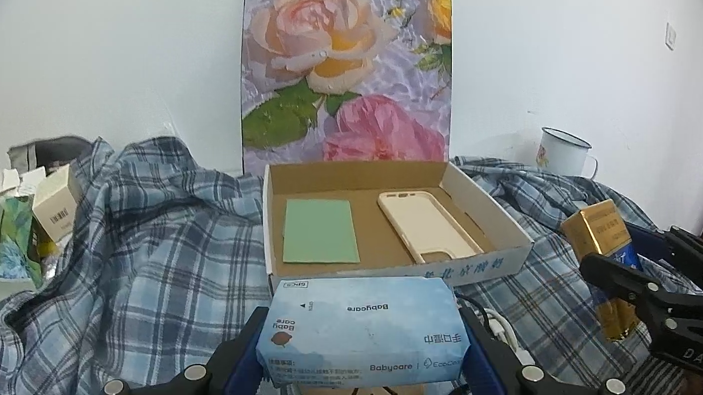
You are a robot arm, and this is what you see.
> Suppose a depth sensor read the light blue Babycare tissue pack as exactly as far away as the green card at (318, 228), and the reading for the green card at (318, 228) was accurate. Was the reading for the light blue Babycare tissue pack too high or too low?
too high
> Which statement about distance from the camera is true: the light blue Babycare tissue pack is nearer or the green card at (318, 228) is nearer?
the light blue Babycare tissue pack is nearer
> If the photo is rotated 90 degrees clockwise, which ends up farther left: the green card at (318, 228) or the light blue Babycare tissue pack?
the light blue Babycare tissue pack
